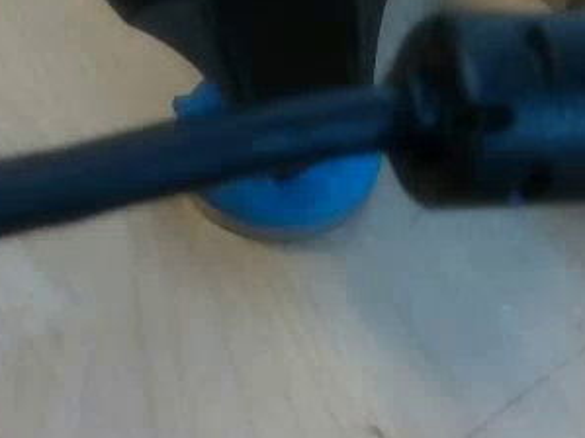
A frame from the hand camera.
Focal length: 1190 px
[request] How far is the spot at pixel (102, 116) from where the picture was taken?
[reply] 311 mm
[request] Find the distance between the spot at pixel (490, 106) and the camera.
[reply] 154 mm
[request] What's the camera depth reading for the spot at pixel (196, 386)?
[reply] 264 mm
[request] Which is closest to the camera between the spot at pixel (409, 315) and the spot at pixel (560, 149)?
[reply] the spot at pixel (560, 149)
